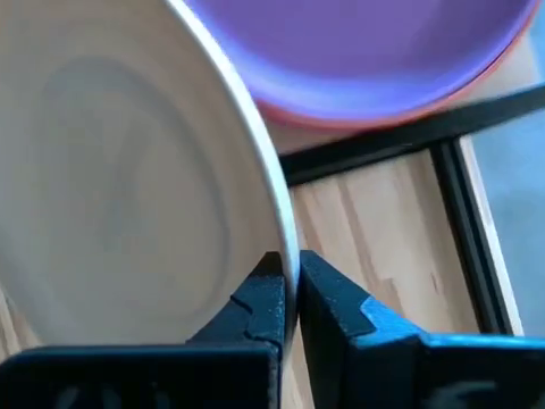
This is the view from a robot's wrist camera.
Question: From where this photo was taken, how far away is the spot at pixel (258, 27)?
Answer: Depth: 6.5 inches.

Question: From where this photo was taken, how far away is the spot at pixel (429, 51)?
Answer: Depth: 6.9 inches.

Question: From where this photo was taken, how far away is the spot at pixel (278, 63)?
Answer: Depth: 6.5 inches.

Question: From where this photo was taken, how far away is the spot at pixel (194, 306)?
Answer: Depth: 5.7 inches.

